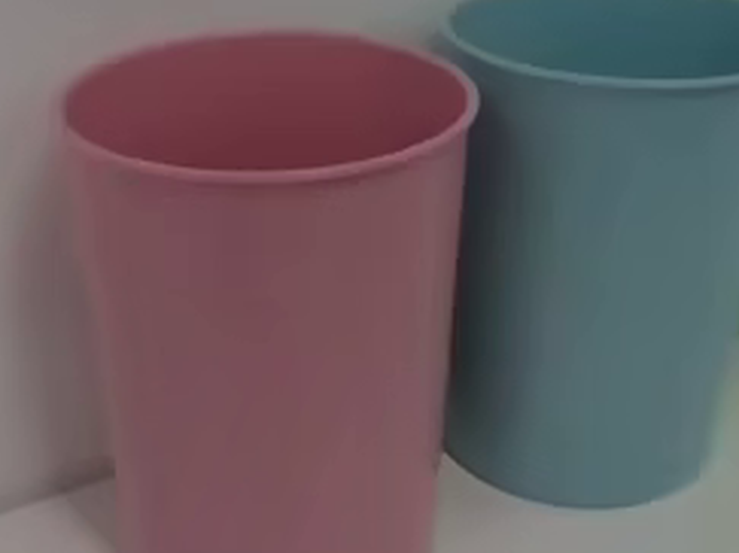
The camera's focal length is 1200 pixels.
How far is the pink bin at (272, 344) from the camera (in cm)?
48.9
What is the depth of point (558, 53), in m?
0.617
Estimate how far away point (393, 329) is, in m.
0.461
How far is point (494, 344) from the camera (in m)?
0.574
